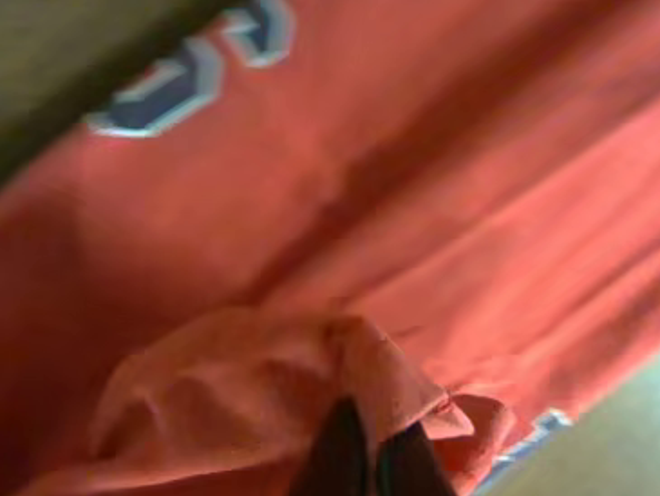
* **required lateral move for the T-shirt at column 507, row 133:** right
